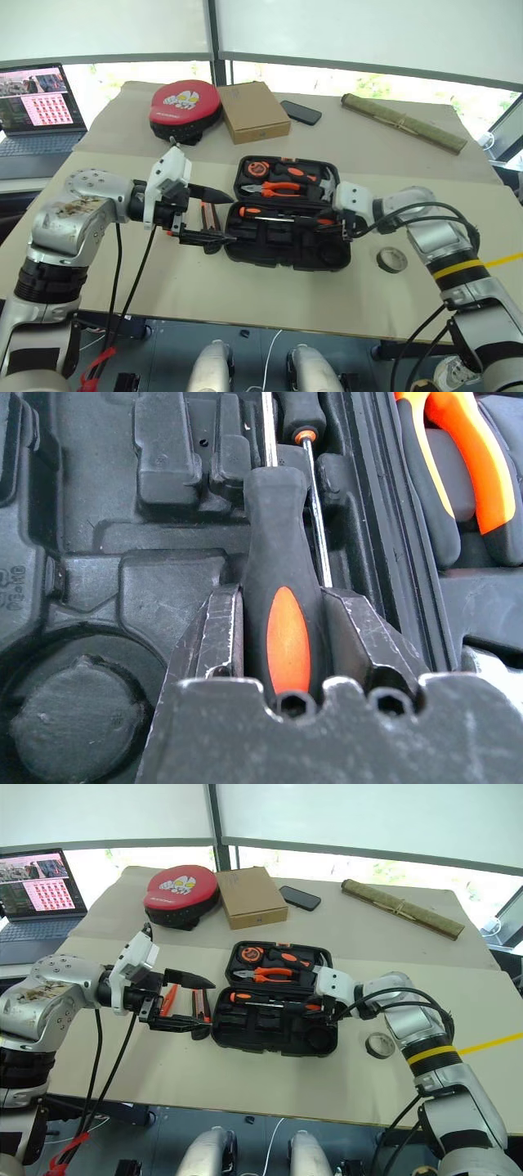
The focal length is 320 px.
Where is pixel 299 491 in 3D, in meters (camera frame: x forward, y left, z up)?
(0.099, -0.012, 0.029)

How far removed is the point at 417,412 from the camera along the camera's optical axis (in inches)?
5.57

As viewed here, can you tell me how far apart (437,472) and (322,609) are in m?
0.102

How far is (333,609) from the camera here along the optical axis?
0.084m

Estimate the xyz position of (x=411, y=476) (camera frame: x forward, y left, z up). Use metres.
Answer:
(0.131, -0.062, 0.044)

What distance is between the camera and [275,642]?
7.8 cm

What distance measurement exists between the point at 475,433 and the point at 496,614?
0.273 ft

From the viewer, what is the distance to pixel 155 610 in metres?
0.101

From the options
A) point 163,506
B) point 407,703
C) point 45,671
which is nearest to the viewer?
point 407,703

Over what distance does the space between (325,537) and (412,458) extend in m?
0.049

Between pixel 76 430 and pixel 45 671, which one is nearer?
pixel 45 671

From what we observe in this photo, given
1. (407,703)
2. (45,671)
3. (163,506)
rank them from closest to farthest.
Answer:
(407,703)
(45,671)
(163,506)

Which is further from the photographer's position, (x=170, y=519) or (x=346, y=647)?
(x=170, y=519)

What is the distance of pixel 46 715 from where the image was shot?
0.301 feet

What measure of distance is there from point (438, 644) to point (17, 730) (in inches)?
5.29

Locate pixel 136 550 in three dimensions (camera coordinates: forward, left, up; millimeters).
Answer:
(110, 41, 12)

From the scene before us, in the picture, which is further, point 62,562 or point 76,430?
point 76,430

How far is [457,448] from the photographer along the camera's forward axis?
15.1 cm

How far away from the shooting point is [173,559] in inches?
4.31

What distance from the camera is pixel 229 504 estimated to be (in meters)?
0.124

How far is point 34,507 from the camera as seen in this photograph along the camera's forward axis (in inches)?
4.17

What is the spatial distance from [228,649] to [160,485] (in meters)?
0.075
